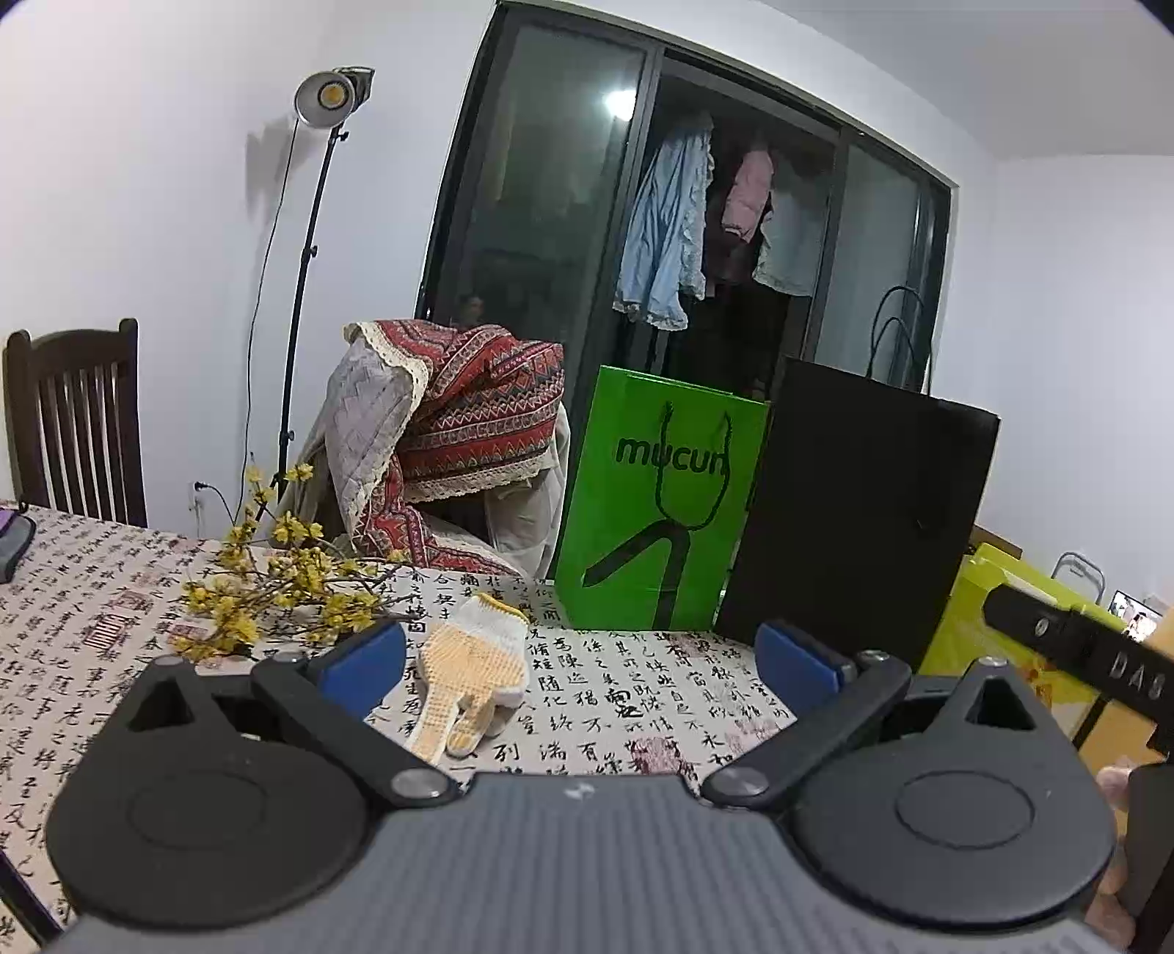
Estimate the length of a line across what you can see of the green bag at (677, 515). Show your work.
True span ≈ 19.2 cm
Endpoints: (572, 492), (741, 529)
Apparent span = √((741 − 572)² + (529 − 492)²) = 173 px
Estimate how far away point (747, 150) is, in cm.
236.3
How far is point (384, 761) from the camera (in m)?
0.064
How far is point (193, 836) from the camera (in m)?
0.040
